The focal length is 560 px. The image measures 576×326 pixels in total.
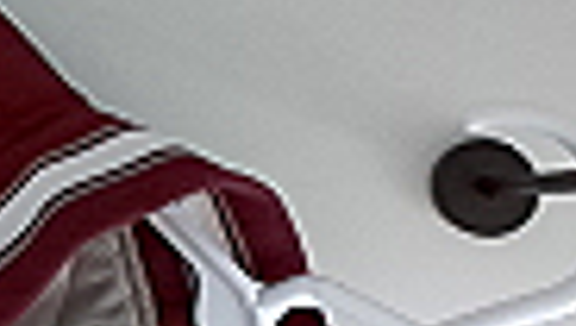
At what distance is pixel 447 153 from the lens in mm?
296

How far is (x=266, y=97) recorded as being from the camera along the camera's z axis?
29.7cm

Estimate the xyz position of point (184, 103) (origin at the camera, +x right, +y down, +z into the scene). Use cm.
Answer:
(-5.5, -3.2, 29.6)

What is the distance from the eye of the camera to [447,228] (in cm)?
29.7

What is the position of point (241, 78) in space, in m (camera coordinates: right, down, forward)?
(-0.025, -0.045, 0.297)

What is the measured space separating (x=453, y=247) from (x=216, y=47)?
6.16 inches

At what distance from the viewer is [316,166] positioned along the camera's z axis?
296mm

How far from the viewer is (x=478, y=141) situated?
0.292 metres

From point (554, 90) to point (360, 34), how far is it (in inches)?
3.80

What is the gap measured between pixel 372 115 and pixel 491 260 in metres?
0.089

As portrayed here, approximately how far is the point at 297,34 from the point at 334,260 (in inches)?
4.63

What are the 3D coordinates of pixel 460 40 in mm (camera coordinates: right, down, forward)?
(85, -62, 300)

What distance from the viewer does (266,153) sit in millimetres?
296

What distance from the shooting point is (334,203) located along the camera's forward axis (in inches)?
11.65

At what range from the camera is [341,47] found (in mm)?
299

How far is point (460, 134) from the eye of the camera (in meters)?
0.299

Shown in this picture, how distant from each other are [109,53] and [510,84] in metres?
0.207

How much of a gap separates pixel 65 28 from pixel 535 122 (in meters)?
0.248
